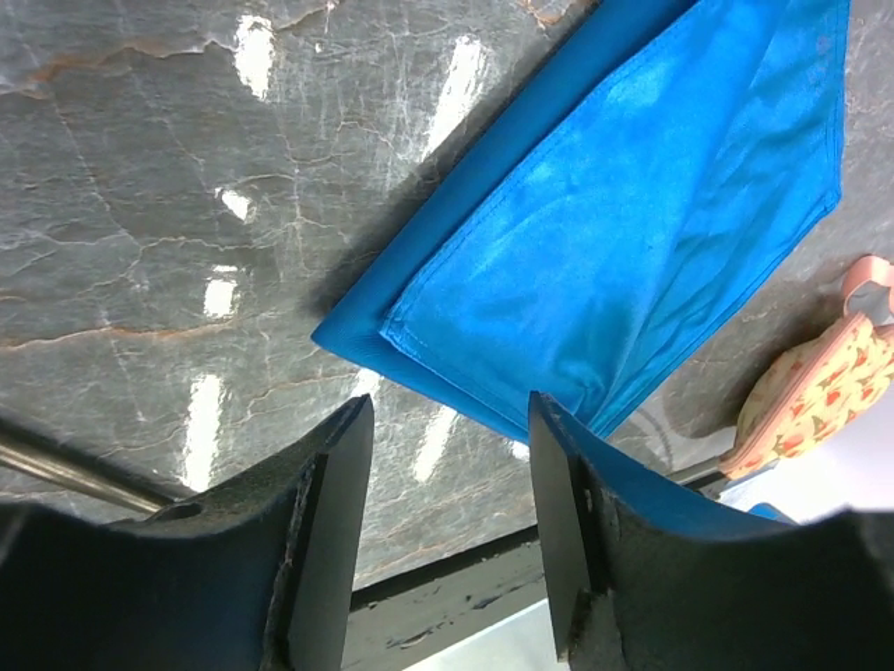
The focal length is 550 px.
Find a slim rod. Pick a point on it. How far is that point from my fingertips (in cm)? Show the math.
Where the fingertips would meet: at (448, 406), depth ≈ 14.9 cm
Slim rod: at (70, 469), depth ≈ 16.0 cm
Forward = object depth - fingertip depth = 16.0 - 14.9 = 1.1 cm
Right of the fingertips ≈ -11.2 cm
Down from the fingertips ≈ 2.0 cm
Total distance = sqrt(forward^2 + right^2 + down^2) = sqrt(1.1^2 + (-11.2)^2 + 2.0^2) = 11.4 cm
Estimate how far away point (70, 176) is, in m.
0.12
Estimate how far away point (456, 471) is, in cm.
29.1
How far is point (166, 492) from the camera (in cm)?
19.0
